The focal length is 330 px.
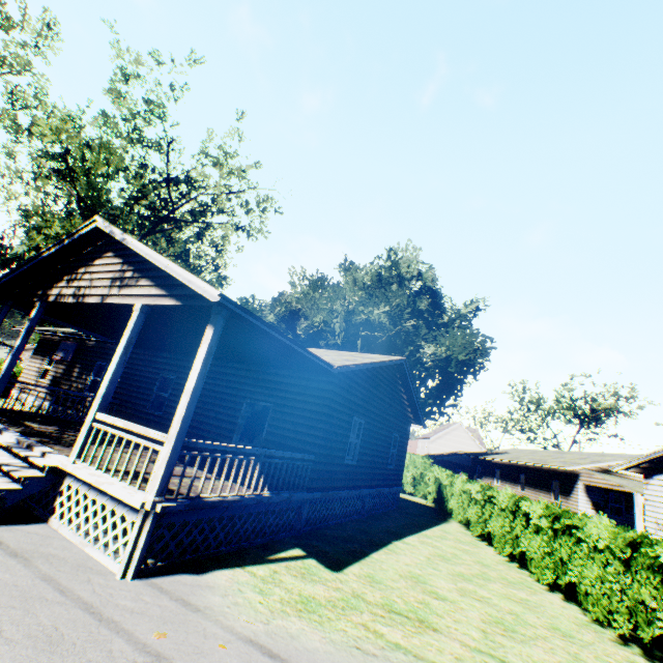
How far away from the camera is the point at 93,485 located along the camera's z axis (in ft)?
19.8

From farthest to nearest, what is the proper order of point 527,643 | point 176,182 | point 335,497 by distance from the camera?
1. point 176,182
2. point 335,497
3. point 527,643

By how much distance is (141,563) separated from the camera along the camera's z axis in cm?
512

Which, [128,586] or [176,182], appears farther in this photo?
[176,182]

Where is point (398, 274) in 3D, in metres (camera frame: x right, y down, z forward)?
(8.51, -7.32, 42.22)

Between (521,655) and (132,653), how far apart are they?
6.05 m

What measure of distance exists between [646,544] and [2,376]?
16.4 meters

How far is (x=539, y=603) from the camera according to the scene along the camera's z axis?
27.2ft

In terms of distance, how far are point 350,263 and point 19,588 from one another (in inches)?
1788

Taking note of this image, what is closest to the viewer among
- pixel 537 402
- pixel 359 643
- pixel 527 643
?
pixel 359 643

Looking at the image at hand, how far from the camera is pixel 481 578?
9.15 metres

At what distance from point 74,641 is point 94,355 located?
1613cm

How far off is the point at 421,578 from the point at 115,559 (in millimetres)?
6660

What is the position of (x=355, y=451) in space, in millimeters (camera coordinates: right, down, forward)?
(898, 4416, 12234)

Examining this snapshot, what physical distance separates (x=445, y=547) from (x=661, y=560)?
6699mm

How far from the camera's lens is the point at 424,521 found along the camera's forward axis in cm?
1558

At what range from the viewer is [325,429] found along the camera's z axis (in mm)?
10031

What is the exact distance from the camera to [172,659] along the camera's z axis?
3674 mm

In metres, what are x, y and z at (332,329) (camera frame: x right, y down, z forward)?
(0.06, -0.17, 36.31)

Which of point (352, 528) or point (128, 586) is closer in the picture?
point (128, 586)

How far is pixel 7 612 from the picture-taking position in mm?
3770

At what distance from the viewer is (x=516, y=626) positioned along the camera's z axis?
6664 mm

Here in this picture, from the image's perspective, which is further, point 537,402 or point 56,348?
point 537,402
